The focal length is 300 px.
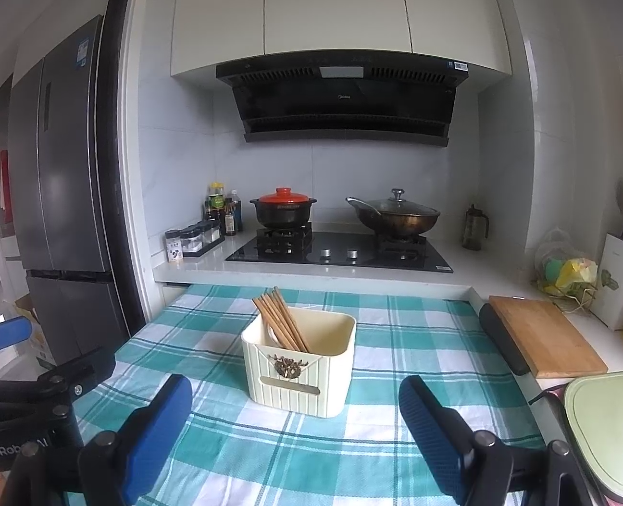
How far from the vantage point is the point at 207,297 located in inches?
32.61

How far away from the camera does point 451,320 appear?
0.70m

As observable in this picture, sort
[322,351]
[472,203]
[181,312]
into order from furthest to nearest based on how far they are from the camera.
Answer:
1. [472,203]
2. [181,312]
3. [322,351]

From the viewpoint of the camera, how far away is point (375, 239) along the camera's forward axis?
3.621 ft

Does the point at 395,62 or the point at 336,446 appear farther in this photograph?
the point at 395,62

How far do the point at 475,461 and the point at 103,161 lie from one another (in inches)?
42.83

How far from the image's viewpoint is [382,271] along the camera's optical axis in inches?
34.62

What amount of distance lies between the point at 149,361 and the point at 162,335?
106 mm

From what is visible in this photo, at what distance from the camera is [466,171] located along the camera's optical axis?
121.3 centimetres

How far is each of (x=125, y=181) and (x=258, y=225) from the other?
740 mm

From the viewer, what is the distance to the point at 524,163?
78.4 cm

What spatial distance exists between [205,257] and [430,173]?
1.03m

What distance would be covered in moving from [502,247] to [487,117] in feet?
1.91

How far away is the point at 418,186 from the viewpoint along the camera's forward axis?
1.27 meters

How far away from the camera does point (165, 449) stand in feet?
0.26

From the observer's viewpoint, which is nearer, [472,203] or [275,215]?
[275,215]

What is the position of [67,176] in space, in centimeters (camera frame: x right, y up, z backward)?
(-91.8, 33.9, -81.8)

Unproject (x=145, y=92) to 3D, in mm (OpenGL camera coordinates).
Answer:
(-550, 580, -795)

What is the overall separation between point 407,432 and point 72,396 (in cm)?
43.9

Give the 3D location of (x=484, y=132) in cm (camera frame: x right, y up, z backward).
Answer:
(77.7, 56.6, -108.9)

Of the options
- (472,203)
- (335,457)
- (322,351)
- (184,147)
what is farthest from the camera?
(472,203)

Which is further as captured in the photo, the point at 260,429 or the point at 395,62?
the point at 395,62

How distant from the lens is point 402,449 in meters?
0.34
